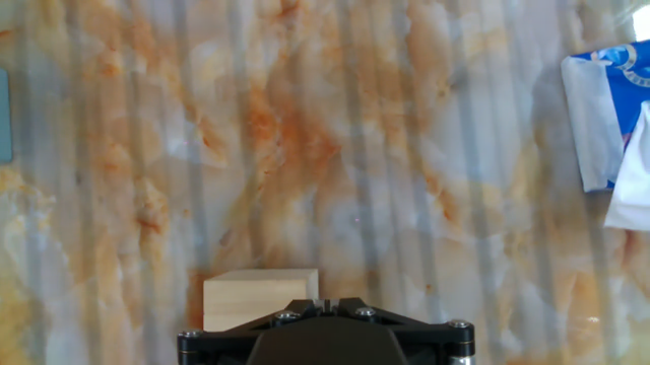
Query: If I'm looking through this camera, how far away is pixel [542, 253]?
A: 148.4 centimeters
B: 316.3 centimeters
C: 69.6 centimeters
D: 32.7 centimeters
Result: D
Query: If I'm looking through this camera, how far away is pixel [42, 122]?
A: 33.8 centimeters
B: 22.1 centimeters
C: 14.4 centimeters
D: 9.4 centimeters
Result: A
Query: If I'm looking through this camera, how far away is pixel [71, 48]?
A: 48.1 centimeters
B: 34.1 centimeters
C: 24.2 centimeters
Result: B
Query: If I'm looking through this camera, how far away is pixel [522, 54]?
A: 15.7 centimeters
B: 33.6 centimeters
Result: B
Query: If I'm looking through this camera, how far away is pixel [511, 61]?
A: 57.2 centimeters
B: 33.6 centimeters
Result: B
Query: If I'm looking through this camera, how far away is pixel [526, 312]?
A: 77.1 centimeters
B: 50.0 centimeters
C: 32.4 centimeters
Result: C
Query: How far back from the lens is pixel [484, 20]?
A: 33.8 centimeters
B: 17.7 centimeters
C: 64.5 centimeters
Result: A
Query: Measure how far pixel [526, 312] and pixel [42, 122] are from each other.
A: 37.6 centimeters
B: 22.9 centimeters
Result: A
